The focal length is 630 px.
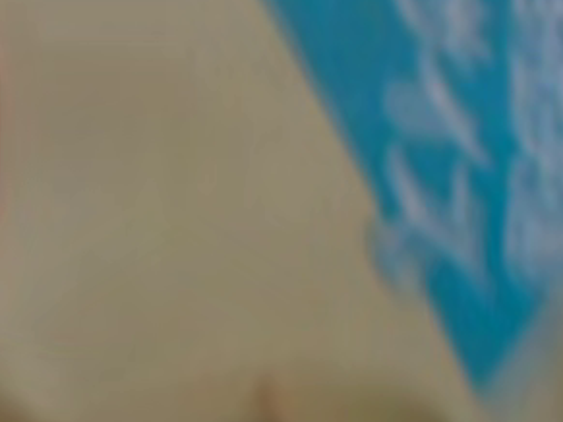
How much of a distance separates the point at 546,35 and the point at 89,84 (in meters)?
0.062

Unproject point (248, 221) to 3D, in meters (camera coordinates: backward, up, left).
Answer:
(-0.093, -0.001, 0.005)

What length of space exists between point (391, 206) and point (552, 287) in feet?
0.097

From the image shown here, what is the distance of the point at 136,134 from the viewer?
88 mm

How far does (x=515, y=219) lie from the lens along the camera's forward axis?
93 millimetres

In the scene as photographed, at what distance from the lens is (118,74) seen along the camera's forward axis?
84 mm

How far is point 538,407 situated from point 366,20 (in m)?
0.071

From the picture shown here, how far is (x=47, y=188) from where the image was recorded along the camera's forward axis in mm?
91

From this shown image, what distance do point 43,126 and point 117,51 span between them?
0.015 metres

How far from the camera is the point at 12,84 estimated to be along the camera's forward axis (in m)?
0.085

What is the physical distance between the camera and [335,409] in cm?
10.6

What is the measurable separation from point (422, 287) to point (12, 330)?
0.210 feet

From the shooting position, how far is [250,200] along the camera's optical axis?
0.301 ft

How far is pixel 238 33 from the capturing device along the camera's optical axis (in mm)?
82

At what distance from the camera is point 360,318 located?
0.100 m

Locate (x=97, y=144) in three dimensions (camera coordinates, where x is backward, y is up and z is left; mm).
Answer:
(-88, 9, 26)

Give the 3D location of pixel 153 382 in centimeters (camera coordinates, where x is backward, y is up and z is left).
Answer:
(-10.3, -2.7, 2.0)

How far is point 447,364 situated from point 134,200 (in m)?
0.057
